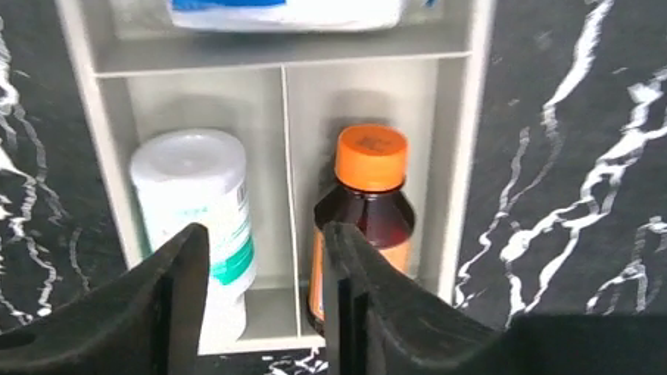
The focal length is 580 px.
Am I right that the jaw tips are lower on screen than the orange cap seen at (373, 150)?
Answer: Yes.
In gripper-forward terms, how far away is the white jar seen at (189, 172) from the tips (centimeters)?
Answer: Around 5.7 cm to go.
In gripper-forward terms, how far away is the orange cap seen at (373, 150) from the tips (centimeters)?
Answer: Around 6.7 cm to go.
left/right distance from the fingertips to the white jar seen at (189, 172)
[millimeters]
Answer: For the white jar seen at (189, 172): 32 mm left.
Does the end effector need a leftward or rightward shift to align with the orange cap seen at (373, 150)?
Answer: Right.
